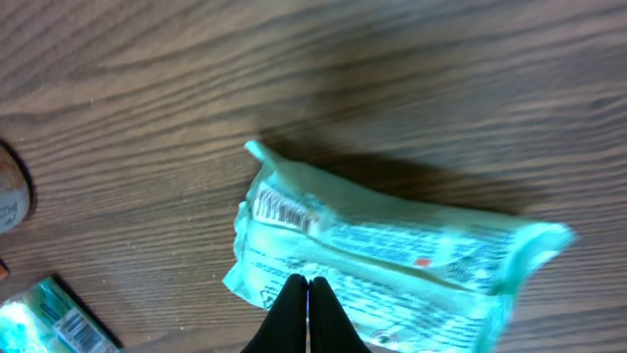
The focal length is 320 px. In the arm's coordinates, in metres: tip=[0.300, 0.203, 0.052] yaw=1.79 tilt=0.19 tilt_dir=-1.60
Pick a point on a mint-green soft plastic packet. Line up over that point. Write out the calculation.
Mint-green soft plastic packet: pixel (425, 265)
Going straight down, the gripper lands at: (329, 223)
Gap right in the image ~ 0.040 m
Gap up in the image ~ -0.015 m
Image right, in the arm's axes = (cos(yaw), sin(yaw)) = (cos(1.79), sin(1.79)) = (-0.217, 0.976)
Image up, in the arm's axes = (-sin(yaw), cos(yaw)) = (-0.976, -0.217)
Move = gap right * image right + gap up * image up = 0.040 * (-0.217, 0.976) + (-0.015) * (-0.976, -0.217) = (0.006, 0.042) m
Target = tip + move = (0.300, 0.203) + (0.006, 0.042) = (0.306, 0.245) m
Distance to move = sqrt(0.006**2 + 0.042**2) = 0.042 m
Lined up before moving (within 0.02 m)? 0.042 >= 0.02, so no
